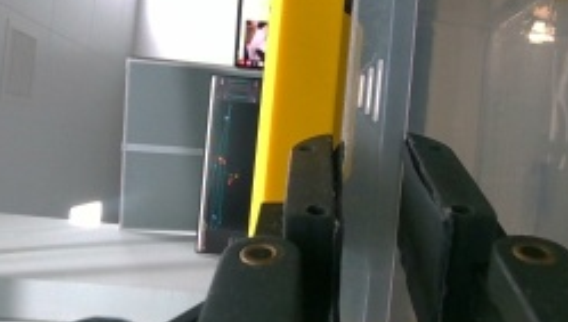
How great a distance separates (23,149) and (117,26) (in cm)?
111.0

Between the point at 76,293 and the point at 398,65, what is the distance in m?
1.327

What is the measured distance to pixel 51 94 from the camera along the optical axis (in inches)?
110.11

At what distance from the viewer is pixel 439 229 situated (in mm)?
76

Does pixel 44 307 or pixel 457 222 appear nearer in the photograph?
pixel 457 222

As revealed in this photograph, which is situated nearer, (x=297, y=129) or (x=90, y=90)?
(x=297, y=129)

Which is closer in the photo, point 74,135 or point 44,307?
point 44,307

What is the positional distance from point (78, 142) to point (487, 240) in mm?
3197

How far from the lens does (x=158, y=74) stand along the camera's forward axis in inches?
73.20

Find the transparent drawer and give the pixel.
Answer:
[548, 101]

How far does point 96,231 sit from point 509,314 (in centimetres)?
212.4

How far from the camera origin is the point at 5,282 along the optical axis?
4.151ft

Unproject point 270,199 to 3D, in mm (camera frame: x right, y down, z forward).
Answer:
(-2, 7, 95)

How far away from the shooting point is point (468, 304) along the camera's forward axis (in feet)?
0.253

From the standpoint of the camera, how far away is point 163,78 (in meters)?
1.860

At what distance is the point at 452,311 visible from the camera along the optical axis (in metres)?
0.078

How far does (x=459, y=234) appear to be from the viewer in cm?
7.4

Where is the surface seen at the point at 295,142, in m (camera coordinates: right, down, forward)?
(0.002, -0.004, 0.095)
